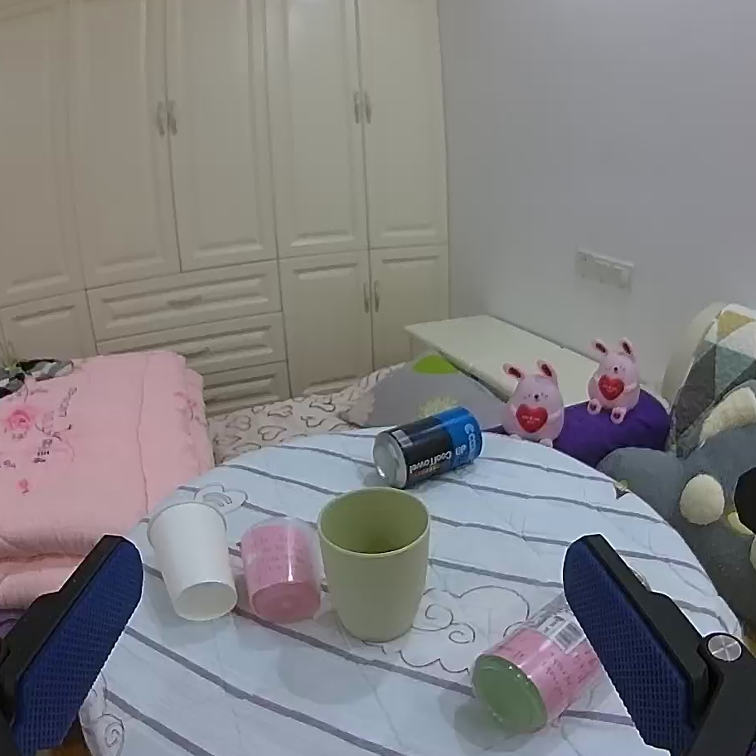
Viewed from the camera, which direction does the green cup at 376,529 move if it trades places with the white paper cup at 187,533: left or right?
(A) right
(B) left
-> (B)
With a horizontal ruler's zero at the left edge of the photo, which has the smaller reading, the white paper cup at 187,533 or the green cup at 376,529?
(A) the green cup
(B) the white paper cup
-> (B)
